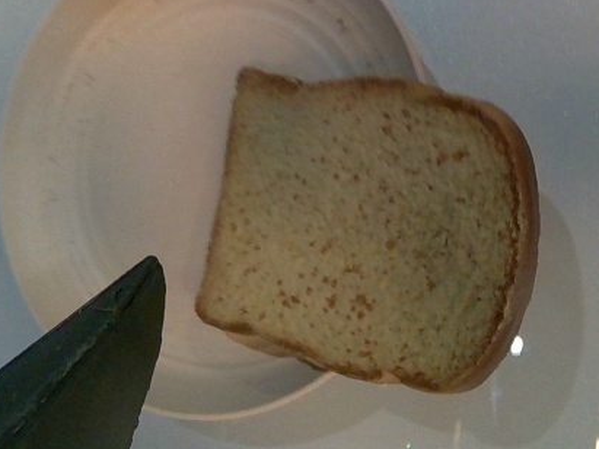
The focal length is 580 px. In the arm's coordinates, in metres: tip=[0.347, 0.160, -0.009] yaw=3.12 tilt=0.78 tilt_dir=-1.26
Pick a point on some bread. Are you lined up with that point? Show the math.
Bread: pixel (372, 248)
Going straight down, the gripper lands at: (464, 280)
Gap right in the picture ~ -0.033 m
Gap up in the picture ~ 0.010 m
Picture right, in the arm's axes = (cos(yaw), sin(yaw)) = (cos(3.12), sin(3.12)) = (-1.000, 0.022)
Picture up, in the arm's axes = (-sin(yaw), cos(yaw)) = (-0.022, -1.000)
Move = gap right * picture right + gap up * picture up = -0.033 * (-1.000, 0.022) + 0.010 * (-0.022, -1.000) = (0.033, -0.011) m
Goal = tip + move = (0.347, 0.160) + (0.033, -0.011) = (0.380, 0.149) m
Distance to move = sqrt(0.033**2 + (-0.011)**2) = 0.035 m
Lined up (within 0.02 m)? 0.035 >= 0.02, so no
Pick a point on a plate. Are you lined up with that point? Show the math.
Plate: pixel (118, 108)
Going straight down, the gripper lands at: (464, 280)
Gap right in the picture ~ -0.175 m
Gap up in the picture ~ 0.080 m
Picture right, in the arm's axes = (cos(yaw), sin(yaw)) = (cos(3.12), sin(3.12)) = (-1.000, 0.022)
Picture up, in the arm's axes = (-sin(yaw), cos(yaw)) = (-0.022, -1.000)
Move = gap right * picture right + gap up * picture up = -0.175 * (-1.000, 0.022) + 0.080 * (-0.022, -1.000) = (0.173, -0.084) m
Goal = tip + move = (0.347, 0.160) + (0.173, -0.084) = (0.520, 0.076) m
Distance to move = sqrt(0.173**2 + (-0.084)**2) = 0.192 m
Lined up (within 0.02 m)? 0.192 >= 0.02, so no
